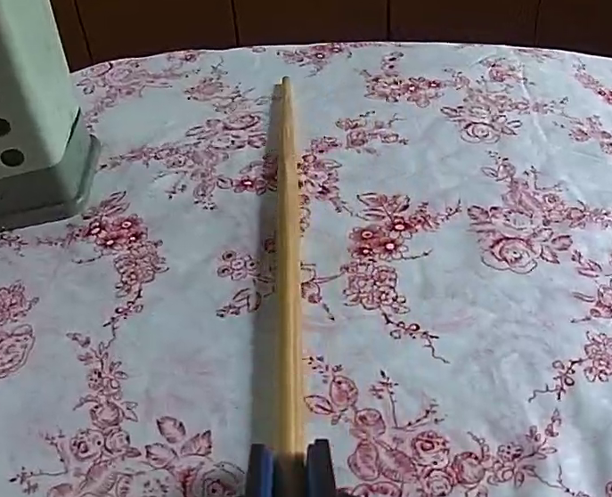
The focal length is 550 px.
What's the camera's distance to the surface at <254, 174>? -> Approximately 0.214 m.
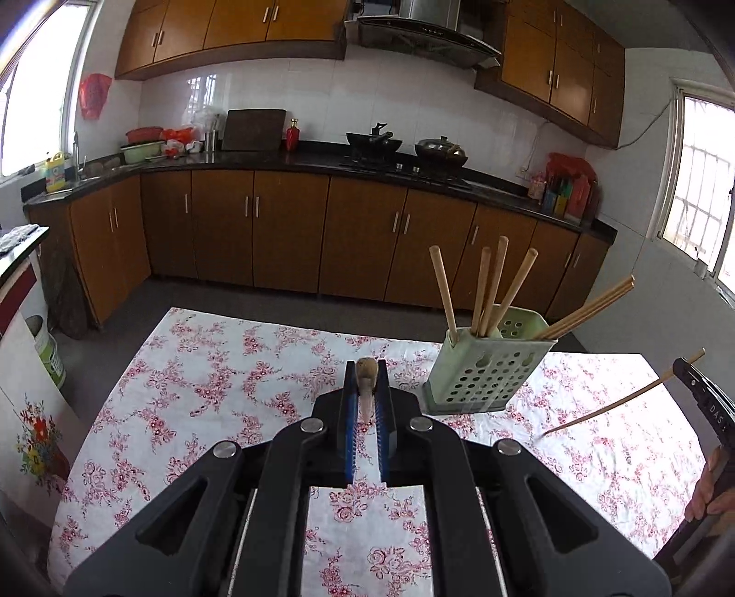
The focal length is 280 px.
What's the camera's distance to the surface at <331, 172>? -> Approximately 1.239 m.
